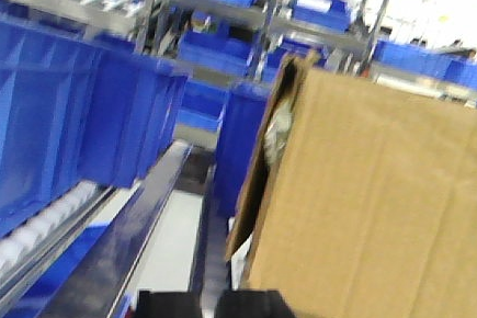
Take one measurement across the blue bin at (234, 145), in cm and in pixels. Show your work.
Real size: about 15.9 cm
Endpoints: (218, 209), (251, 85)
Apparent size = sqrt((251 - 218)^2 + (209 - 85)^2) = 128 px
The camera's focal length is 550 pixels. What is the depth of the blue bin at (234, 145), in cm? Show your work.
Depth = focal length * real size / apparent size = 550 * 15.9 / 128 = 68.3 cm
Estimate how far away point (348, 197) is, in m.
0.35
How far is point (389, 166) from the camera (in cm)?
34.2
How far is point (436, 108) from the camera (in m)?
0.34
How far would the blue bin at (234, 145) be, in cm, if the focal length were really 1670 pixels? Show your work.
Depth = focal length * real size / apparent size = 1670 * 15.9 / 128 = 207.4 cm
